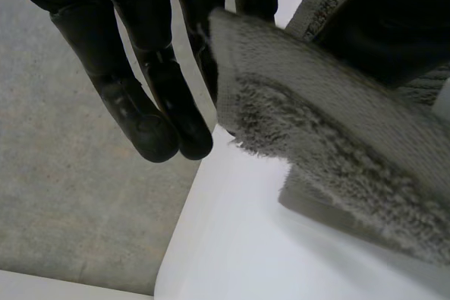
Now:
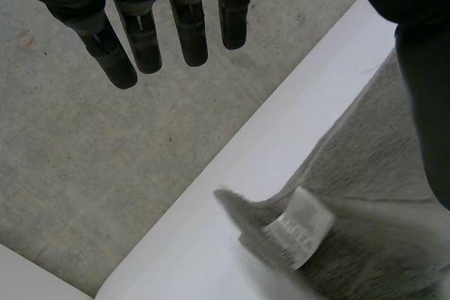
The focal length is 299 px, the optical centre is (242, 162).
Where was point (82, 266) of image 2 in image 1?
[129, 270]
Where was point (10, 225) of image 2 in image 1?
[39, 255]
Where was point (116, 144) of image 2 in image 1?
[112, 134]
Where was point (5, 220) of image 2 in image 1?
[32, 252]
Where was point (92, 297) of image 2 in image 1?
[151, 294]
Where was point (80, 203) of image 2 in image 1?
[99, 208]
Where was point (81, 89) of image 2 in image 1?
[48, 86]
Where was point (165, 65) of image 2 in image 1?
hidden
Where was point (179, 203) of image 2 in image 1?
[202, 173]
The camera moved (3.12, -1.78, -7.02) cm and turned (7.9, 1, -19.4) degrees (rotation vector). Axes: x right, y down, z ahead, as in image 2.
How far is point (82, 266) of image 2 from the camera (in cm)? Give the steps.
In image 1: (129, 270)
Lens distortion: small
With the camera's turn undone = (129, 270) rotated by (-7.9, -1, 19.4) degrees = (78, 271)
Shift in y = 271 - 266 = 5 px, too small to triangulate
Estimated depth: about 62.4 cm
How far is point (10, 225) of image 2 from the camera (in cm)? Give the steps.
In image 1: (39, 255)
Lens distortion: small
With the camera's turn undone = (39, 255) rotated by (-7.9, -1, 19.4) degrees = (-4, 224)
Shift in x = -4 - 10 = -14 px
Pixels from centre = -4 - 242 = -246 px
Depth = (focal length * move right - pixels from centre * move ahead) / shift = (299 * 3.12 - (-246) * (-7.02)) / (-14) = (932.88 - 1726.92) / (-14) = -794.04 / (-14) = 56.7 cm
